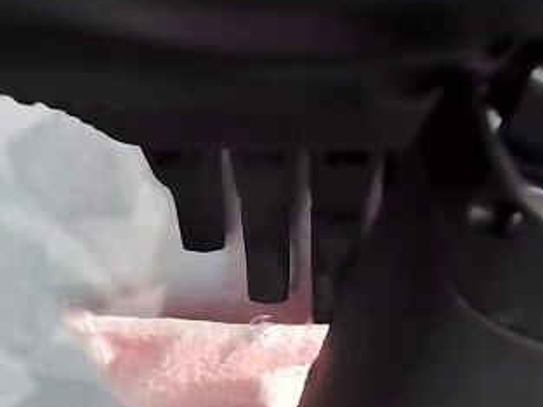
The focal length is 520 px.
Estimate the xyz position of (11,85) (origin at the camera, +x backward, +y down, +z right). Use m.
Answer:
(-0.064, -0.012, -0.028)

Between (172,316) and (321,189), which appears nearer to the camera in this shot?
(321,189)

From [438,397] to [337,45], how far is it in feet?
0.121

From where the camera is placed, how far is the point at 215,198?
0.546 ft

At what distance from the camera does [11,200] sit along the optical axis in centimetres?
23.5

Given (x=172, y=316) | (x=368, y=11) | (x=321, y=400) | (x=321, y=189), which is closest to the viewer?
(x=368, y=11)

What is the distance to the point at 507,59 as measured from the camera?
0.050 m

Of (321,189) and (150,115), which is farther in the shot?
(321,189)

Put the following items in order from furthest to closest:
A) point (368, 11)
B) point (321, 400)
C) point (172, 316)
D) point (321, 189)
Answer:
point (172, 316)
point (321, 189)
point (321, 400)
point (368, 11)

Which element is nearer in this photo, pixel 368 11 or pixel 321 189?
pixel 368 11

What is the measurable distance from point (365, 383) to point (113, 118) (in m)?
0.047

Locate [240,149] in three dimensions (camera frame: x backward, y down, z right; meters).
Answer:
(-0.079, -0.008, -0.004)

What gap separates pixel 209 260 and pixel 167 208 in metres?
0.026

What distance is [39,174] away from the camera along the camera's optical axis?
0.222 m

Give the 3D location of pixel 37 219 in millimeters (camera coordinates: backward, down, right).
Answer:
(-236, 8, -99)

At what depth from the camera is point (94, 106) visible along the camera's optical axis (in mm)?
66

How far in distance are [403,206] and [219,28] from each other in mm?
27

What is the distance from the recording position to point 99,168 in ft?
0.690

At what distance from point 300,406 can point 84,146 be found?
0.159 meters

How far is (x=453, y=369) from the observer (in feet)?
0.166

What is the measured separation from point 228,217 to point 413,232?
0.488 ft

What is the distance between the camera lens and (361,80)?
0.055 m

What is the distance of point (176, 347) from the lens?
0.218m
